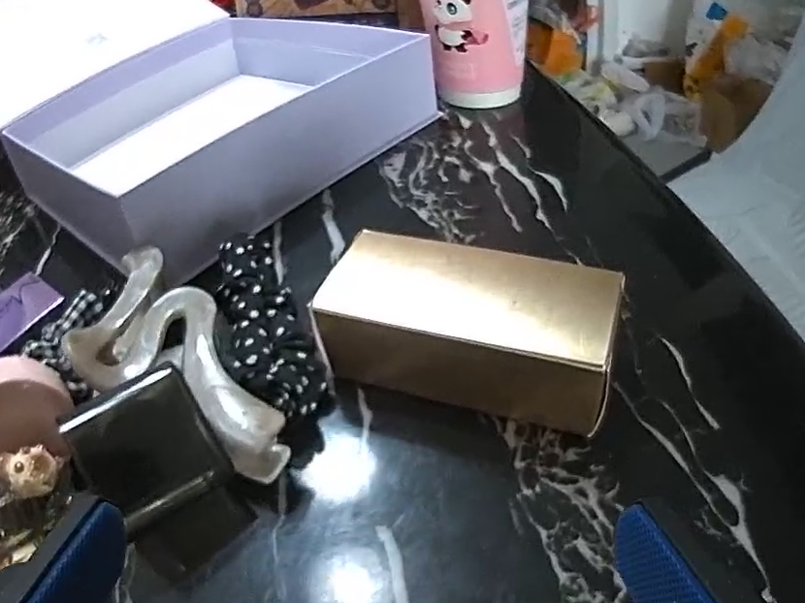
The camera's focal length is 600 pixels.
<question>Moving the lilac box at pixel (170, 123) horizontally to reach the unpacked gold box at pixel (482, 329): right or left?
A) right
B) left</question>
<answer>A</answer>
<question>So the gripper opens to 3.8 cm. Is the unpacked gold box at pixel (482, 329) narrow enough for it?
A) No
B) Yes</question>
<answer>A</answer>
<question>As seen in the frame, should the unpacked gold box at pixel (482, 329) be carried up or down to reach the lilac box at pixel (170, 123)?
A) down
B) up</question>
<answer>B</answer>
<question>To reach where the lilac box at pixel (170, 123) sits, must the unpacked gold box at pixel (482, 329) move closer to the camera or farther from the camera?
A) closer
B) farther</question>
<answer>B</answer>
